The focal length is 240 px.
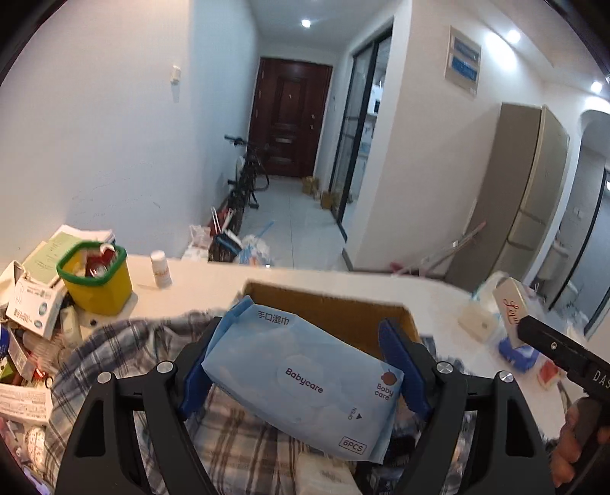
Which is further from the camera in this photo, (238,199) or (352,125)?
(352,125)

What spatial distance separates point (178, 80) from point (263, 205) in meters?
2.004

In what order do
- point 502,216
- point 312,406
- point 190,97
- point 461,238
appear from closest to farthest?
point 312,406, point 190,97, point 502,216, point 461,238

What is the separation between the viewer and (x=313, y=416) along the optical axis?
69mm

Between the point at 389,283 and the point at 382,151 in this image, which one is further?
the point at 382,151

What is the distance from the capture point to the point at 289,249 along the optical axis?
2.044 meters

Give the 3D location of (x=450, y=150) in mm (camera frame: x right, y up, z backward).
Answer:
(1042, 761, -1313)

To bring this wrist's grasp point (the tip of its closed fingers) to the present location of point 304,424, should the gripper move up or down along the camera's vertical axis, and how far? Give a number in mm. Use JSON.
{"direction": "down", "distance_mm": 24}

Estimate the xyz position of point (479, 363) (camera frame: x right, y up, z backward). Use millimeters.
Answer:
(340, -208, -325)

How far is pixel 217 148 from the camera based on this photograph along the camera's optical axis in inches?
74.61

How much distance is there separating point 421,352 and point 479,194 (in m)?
2.067

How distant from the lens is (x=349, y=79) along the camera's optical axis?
92.97 inches

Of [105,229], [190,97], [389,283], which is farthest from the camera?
[190,97]

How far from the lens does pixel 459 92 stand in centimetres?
106.6

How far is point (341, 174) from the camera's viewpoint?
2680mm

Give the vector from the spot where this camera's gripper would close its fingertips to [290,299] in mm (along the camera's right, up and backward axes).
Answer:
(-17, -17, -153)

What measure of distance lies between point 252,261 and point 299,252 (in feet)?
2.088

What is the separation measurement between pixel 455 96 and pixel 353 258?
1.497 meters

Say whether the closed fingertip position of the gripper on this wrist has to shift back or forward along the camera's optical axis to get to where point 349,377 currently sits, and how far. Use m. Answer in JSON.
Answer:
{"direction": "back", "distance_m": 0.049}

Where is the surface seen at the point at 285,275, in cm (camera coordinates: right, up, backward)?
(-3.9, -3.7, -48.0)

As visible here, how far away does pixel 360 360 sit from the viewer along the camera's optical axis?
8.6 centimetres

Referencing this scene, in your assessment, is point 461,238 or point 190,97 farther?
point 461,238

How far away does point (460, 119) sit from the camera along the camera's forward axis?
117.9 cm

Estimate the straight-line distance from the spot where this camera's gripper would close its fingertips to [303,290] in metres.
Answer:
0.148

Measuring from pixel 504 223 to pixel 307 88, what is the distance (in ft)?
11.348

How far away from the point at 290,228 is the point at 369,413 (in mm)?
2347

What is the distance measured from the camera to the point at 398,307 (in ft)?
0.931
